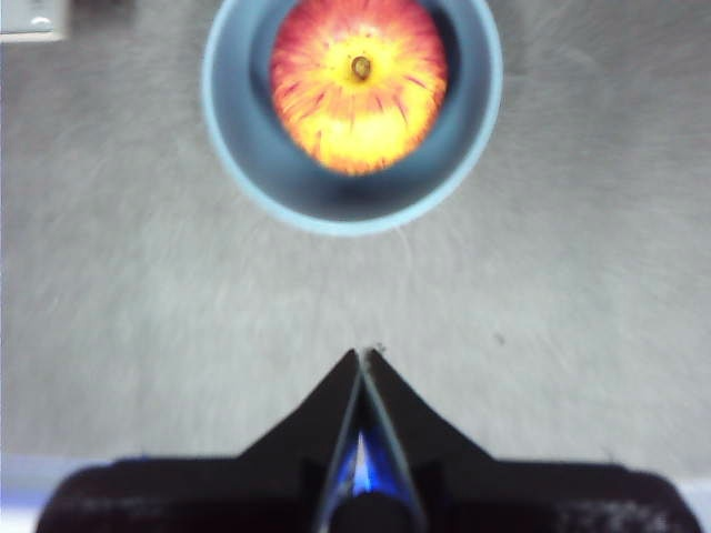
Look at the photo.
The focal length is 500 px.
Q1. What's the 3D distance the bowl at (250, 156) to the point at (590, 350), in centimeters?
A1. 19.3 cm

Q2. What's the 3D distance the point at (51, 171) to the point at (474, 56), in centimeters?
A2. 24.0 cm

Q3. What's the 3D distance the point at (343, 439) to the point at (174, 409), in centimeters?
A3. 22.9 cm

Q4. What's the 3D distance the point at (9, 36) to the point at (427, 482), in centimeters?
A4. 34.6 cm

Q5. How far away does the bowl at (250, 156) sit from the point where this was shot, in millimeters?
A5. 232 mm

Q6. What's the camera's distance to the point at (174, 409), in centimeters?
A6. 28.7 cm

